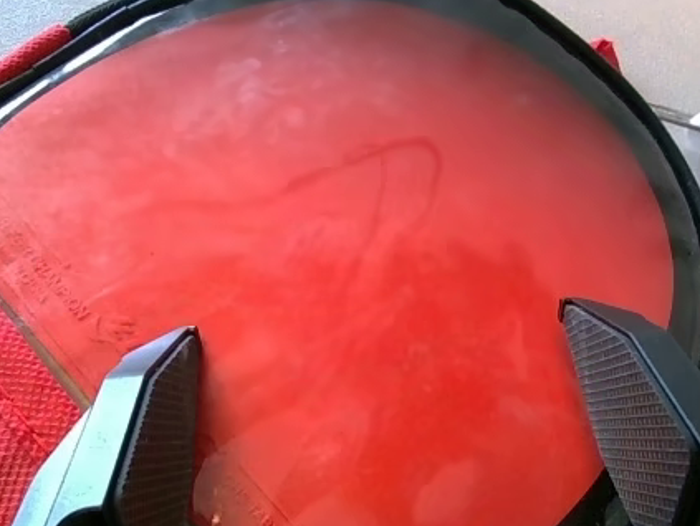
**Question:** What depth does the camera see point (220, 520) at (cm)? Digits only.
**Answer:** 11.4

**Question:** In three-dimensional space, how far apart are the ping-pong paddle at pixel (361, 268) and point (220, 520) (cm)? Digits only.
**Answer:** 5.6

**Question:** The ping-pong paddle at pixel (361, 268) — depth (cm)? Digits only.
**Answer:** 13.6

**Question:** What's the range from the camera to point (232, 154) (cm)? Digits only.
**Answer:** 14.8

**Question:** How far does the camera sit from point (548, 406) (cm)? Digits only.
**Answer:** 12.5

